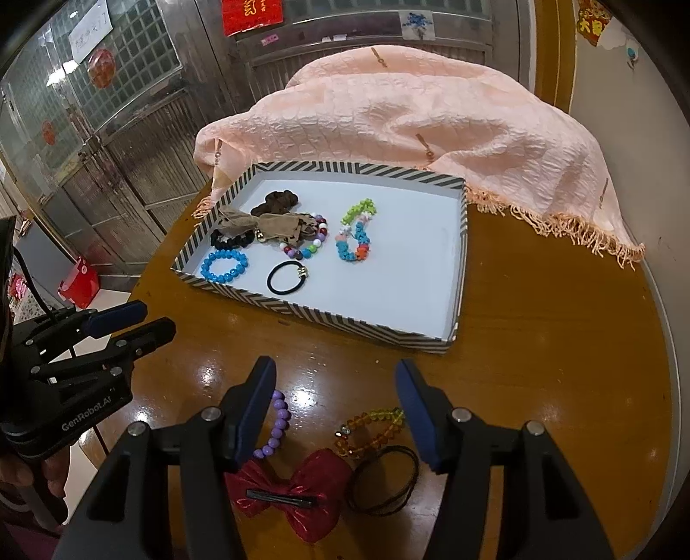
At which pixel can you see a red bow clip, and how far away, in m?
(293, 491), 0.161 m

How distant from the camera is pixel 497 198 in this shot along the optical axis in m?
0.309

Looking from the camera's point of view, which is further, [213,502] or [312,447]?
[312,447]

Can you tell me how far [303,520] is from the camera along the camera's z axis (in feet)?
0.482

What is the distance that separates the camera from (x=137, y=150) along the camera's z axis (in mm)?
743

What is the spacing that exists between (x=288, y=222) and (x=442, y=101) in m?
0.298

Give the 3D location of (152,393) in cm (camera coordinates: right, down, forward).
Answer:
(-21.5, 11.7, 24.2)

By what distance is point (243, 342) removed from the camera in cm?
26.0

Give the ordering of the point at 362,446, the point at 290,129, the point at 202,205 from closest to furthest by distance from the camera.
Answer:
the point at 362,446 → the point at 290,129 → the point at 202,205

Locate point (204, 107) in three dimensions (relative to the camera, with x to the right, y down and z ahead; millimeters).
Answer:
(-405, -586, 597)

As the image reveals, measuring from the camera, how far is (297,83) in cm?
48.6

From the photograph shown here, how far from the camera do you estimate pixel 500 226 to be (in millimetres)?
287

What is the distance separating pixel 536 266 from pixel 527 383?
0.146 metres

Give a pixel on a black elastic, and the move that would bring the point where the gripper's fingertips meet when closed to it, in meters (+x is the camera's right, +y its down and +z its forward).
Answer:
[384, 480], offset (0.039, 0.112, 0.039)

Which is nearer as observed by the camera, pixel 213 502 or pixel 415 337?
pixel 213 502

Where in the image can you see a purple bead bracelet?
(276, 424)

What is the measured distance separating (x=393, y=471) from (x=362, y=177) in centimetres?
35.4

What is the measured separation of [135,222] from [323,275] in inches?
57.33

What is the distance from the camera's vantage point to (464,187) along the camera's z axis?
0.275m

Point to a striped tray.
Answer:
(328,321)

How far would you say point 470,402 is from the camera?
0.621ft

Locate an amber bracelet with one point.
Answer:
(371, 431)
